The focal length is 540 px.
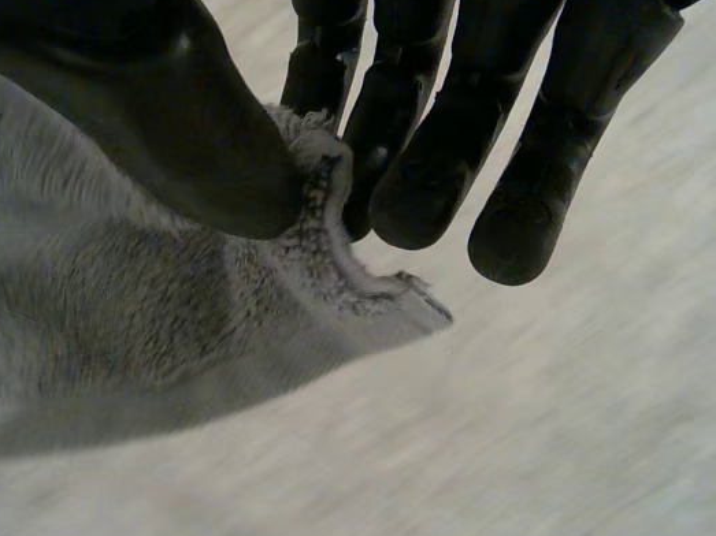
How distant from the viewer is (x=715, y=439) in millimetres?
602

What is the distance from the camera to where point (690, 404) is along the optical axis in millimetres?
606

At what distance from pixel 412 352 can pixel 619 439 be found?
9.74 inches

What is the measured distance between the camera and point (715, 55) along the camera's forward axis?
66.7 centimetres

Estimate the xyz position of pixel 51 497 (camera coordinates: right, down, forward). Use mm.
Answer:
(-317, 237, 536)

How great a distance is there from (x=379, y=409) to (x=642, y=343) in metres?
0.31

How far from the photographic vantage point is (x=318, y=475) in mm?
562

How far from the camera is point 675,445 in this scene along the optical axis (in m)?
0.60

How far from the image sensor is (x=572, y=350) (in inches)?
23.92

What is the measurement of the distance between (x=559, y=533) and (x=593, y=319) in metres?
0.24

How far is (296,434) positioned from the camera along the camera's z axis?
1.863ft

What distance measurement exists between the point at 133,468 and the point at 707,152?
2.432ft

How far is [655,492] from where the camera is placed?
0.59 metres

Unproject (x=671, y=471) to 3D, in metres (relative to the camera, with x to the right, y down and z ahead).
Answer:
(0.344, 0.224, 0.593)

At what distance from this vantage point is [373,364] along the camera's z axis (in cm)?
58.8

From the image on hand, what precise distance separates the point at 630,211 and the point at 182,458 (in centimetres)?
57.2

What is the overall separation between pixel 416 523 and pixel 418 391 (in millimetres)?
137

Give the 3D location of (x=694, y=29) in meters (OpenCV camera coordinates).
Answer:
(0.407, -0.289, 0.671)
